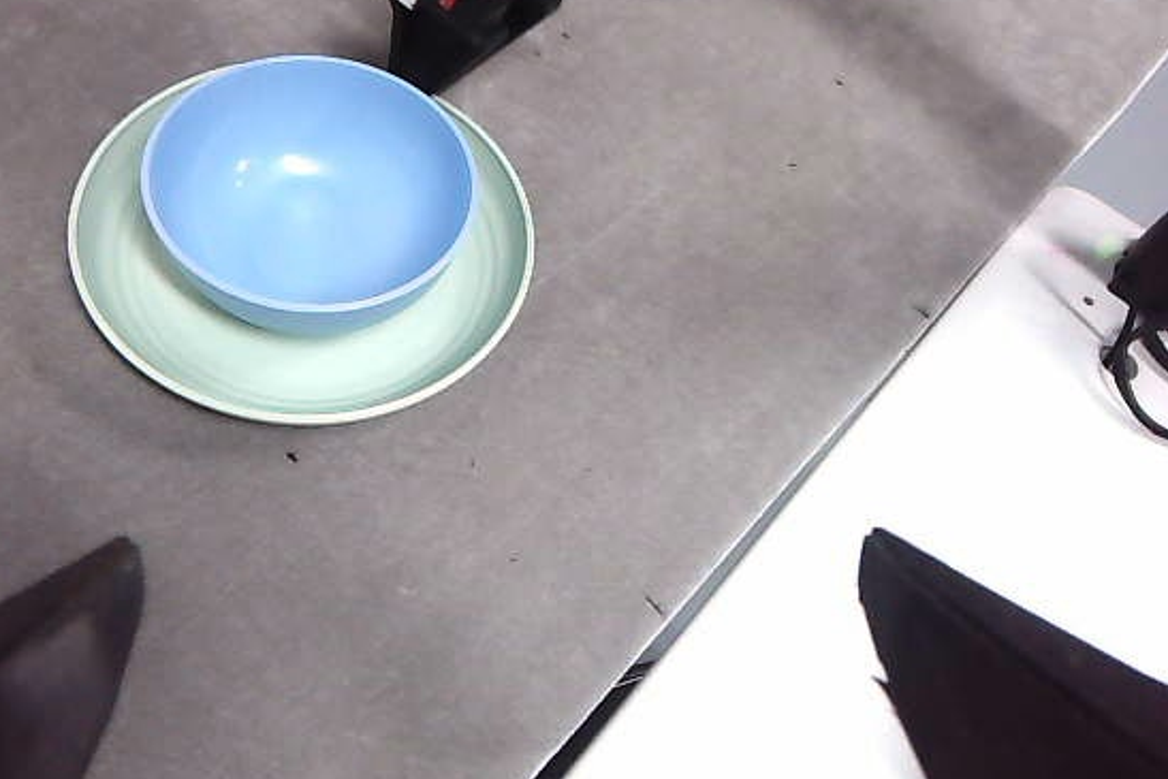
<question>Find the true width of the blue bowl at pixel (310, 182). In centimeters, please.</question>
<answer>Maybe 13.5 centimeters.</answer>
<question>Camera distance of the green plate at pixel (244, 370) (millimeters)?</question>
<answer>It's about 406 millimeters away.</answer>
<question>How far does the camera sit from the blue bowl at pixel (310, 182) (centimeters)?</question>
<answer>45.8 centimeters.</answer>
